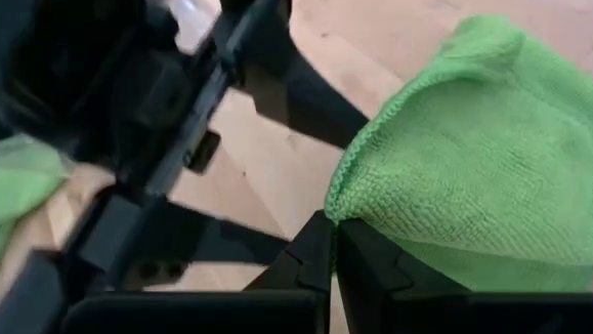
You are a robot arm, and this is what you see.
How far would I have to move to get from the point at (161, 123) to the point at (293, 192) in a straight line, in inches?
approx. 6.0 inches
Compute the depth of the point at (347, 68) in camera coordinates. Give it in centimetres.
approx. 26.8 centimetres
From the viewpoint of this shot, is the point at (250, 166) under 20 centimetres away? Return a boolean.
false
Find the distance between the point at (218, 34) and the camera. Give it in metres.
approx. 0.131 metres
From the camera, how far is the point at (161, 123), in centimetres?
approx. 11.5 centimetres
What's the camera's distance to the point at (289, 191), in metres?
approx. 0.259 metres
